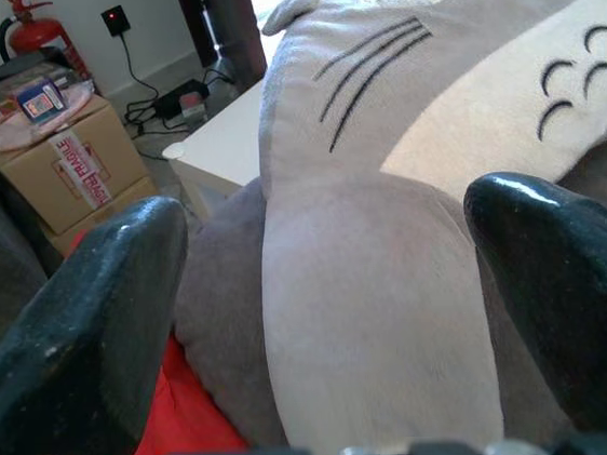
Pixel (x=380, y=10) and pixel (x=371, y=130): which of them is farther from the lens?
Looks like pixel (x=380, y=10).
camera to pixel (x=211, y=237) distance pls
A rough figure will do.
Its depth is about 34 cm.
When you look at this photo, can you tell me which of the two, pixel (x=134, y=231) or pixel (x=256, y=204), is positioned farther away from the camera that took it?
Pixel (x=256, y=204) is further.
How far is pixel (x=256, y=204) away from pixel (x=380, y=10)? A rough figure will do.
16 cm or so.
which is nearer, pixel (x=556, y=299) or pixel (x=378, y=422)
Pixel (x=556, y=299) is nearer the lens.
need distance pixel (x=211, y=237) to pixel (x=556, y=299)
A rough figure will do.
Around 29 cm.
